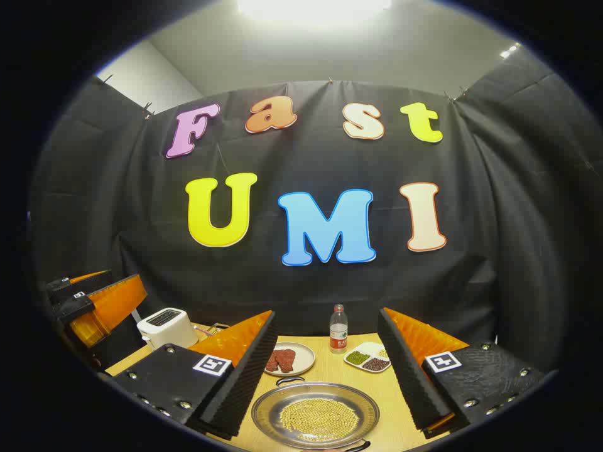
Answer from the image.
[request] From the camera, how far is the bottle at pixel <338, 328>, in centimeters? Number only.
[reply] 57.8
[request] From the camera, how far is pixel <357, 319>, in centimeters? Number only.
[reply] 71.4
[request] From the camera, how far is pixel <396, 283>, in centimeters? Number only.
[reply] 70.0
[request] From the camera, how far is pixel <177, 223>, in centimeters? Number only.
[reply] 75.7
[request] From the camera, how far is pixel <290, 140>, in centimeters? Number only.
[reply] 83.6
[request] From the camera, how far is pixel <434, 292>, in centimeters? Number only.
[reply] 65.9
